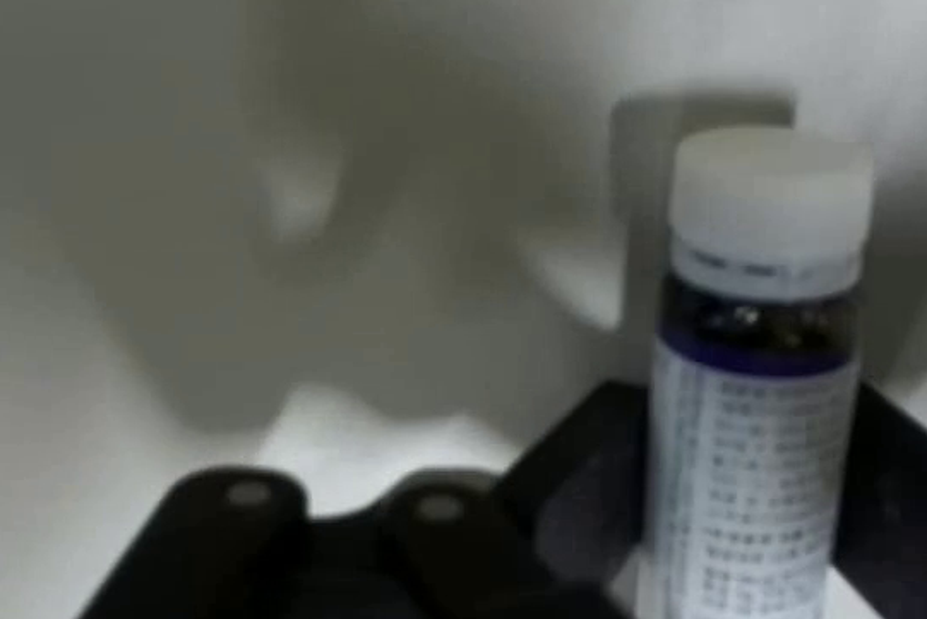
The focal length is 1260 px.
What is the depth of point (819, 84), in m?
0.158
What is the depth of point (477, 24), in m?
0.150
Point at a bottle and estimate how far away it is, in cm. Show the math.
Location: (753, 367)
Opposite edges: (652, 406), (849, 426)
Size in pixels = sqrt((849 - 652)^2 + (426 - 406)^2) = 198 px
Physical size: about 2.4 cm
Depth = focal length * physical size / size in pixels = 1260 * 2.4 / 198 = 15.3 cm
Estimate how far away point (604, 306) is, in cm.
16.6
